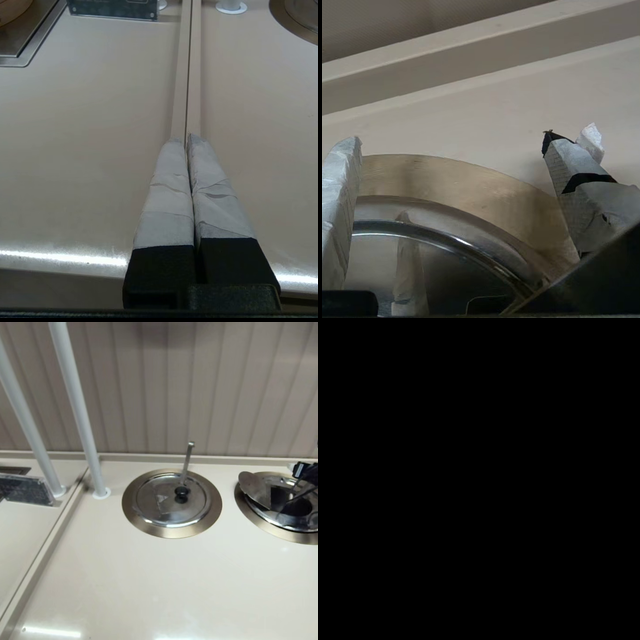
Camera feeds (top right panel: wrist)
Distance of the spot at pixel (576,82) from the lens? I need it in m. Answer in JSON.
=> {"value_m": 0.176}
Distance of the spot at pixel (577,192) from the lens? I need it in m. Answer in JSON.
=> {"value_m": 0.076}
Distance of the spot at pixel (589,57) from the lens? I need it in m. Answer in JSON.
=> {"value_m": 0.182}
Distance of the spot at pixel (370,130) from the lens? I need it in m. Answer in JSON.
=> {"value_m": 0.168}
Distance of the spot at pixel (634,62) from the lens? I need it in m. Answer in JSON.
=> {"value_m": 0.180}
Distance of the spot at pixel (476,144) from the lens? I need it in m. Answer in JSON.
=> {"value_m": 0.165}
